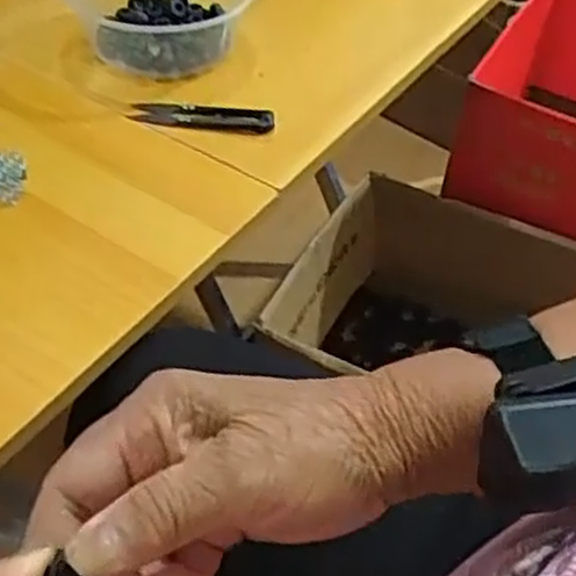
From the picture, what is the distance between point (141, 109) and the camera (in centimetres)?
59.9

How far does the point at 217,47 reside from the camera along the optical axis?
25.10 inches

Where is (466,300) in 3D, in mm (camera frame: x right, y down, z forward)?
(223, 15, 1051)

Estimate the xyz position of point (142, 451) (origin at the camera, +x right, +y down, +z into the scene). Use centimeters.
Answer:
(-4.8, 5.4, 28.1)

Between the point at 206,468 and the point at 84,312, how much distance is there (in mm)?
233

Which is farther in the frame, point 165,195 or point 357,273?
point 357,273

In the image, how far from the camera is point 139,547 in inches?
10.07

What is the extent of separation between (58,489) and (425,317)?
903mm

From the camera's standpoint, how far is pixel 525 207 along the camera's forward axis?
3.199ft

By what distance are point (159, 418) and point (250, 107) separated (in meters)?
0.37

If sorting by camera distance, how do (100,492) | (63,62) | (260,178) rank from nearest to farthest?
(100,492)
(260,178)
(63,62)

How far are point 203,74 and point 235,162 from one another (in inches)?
3.90

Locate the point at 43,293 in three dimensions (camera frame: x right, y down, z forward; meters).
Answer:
(-0.140, 0.003, 0.485)

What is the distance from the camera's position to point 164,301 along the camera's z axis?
1.597ft

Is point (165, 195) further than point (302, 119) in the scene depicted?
No

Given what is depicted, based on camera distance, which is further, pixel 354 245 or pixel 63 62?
pixel 354 245

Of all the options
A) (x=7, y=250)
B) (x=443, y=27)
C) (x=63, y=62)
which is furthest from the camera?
(x=443, y=27)

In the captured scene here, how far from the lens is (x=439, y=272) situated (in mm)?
1038

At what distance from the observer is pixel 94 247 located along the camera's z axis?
0.51 meters

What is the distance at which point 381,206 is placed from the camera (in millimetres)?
1021

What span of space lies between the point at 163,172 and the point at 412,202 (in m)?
0.51

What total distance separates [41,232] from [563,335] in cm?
33.1

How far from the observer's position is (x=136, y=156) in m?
0.57
